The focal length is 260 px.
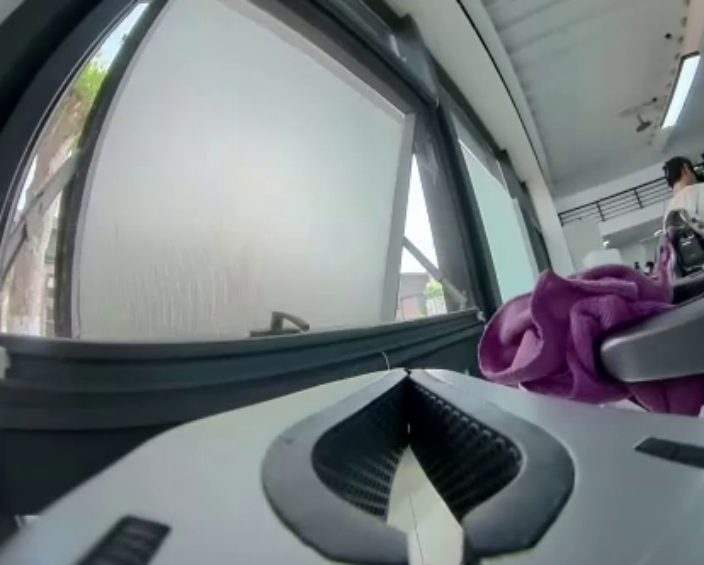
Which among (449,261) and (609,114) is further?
(609,114)

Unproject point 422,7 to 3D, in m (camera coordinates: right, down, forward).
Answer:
(0.284, -1.363, 0.821)

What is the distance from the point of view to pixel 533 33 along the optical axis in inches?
39.52

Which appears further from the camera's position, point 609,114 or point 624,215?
point 624,215

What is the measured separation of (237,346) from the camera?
219 millimetres

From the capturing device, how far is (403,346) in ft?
1.205

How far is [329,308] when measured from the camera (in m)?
0.645

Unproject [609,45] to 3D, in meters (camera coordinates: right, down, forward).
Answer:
(1.963, -1.860, 0.855)

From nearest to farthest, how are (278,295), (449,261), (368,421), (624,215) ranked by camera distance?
(368,421) < (278,295) < (449,261) < (624,215)

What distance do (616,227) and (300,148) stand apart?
4.465m

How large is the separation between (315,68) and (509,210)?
5.815 ft

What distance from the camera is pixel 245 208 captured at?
1.622ft

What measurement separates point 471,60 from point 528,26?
0.599m

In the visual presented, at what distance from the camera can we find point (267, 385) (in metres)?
0.230

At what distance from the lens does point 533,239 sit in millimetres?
1953

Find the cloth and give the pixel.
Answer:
(573,334)

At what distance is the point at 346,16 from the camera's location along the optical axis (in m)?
0.445

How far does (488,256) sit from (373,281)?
34.6 centimetres
